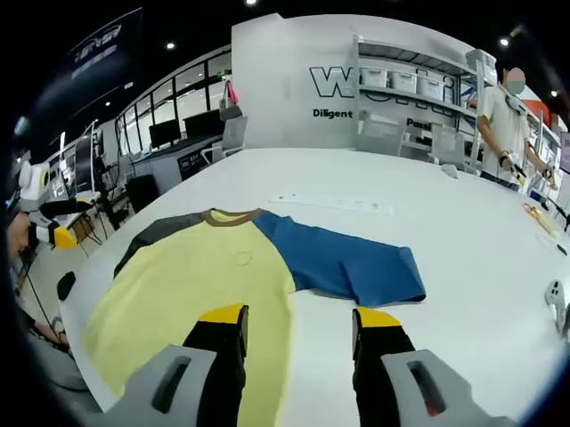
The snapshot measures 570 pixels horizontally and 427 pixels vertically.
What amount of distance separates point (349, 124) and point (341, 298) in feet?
8.188

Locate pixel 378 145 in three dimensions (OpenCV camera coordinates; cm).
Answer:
(79.5, -74.0, 155.6)

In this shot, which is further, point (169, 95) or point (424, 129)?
point (169, 95)

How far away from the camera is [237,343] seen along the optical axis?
2.58 inches

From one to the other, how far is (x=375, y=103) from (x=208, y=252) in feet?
8.427

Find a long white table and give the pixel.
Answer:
(463, 240)

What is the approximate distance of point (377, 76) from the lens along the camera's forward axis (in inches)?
52.85

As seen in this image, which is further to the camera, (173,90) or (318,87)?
(173,90)

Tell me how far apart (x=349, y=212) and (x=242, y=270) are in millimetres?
251

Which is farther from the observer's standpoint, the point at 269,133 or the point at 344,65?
the point at 269,133

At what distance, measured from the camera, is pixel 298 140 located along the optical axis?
244.8 cm

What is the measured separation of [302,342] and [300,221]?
0.241 metres

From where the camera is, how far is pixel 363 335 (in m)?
0.071

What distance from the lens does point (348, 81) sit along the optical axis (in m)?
1.864

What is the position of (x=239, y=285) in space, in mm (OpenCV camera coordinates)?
(-79, 87, 246)

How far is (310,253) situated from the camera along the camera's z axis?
0.951ft

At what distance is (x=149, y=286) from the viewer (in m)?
0.233

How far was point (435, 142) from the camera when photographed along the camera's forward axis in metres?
1.439
